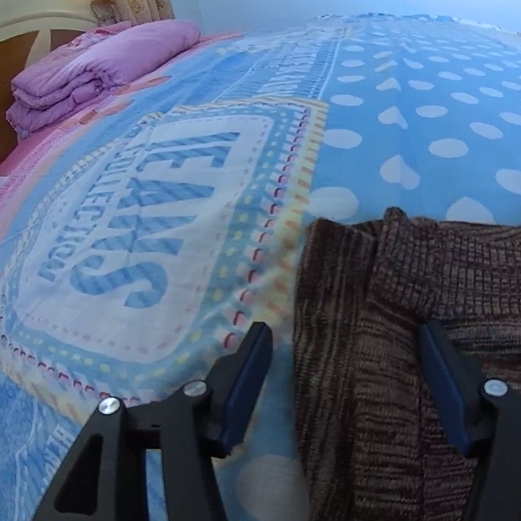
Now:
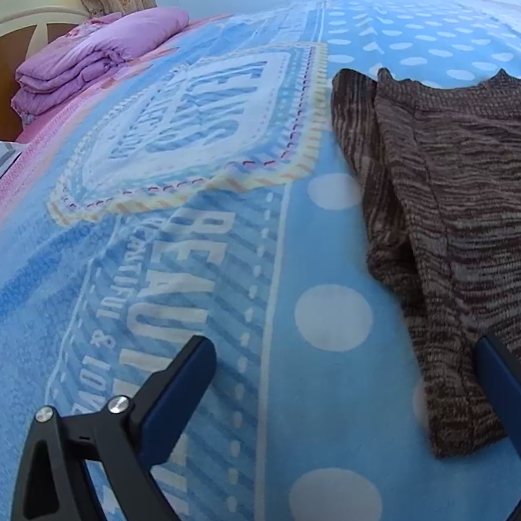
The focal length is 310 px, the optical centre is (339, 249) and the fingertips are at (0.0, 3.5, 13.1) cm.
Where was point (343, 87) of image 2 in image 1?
[318, 260]
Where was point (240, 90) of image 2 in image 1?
[192, 190]
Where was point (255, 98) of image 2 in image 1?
[203, 218]
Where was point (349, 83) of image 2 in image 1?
[330, 252]
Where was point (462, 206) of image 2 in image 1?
out of view
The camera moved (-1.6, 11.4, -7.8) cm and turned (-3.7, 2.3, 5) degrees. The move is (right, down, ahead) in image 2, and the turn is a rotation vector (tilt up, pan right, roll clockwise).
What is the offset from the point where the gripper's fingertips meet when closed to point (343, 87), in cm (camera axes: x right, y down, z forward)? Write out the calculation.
Same point in image 1: (318, 260)
Lens distortion: too large to triangulate
Depth ≈ 20.3 cm
Right of the camera ≈ 0.3 cm
Down from the camera ≈ -11.8 cm
From the fingertips = (right, down, depth) - fingertips = (0.3, -11.8, 20.3) - (0.0, 3.5, 13.1) = (0.3, -15.3, 7.2) cm
Between the fingers? no
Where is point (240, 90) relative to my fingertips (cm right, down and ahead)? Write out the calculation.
Same point in image 1: (192, 190)
Lens distortion: too large to triangulate
Depth ≈ 26.4 cm
Right of the camera ≈ -9.8 cm
Down from the camera ≈ -15.6 cm
From the fingertips = (right, down, depth) - fingertips = (-9.8, -15.6, 26.4) - (0.0, 3.5, 13.1) = (-9.8, -19.1, 13.3) cm
Between the fingers? no
